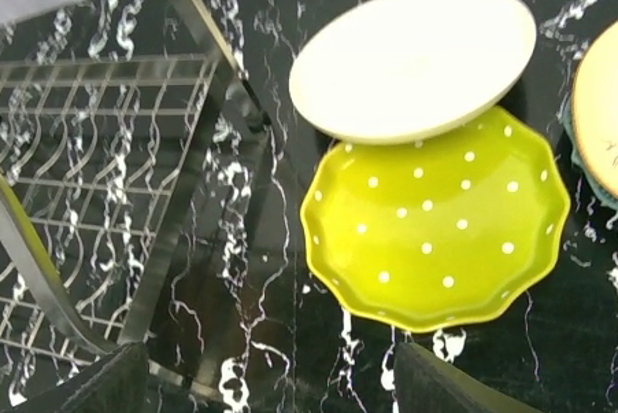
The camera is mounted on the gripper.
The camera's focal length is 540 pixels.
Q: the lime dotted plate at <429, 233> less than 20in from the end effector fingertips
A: yes
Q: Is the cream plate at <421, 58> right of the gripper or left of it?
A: right
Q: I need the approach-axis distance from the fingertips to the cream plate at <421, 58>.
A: 14.8in
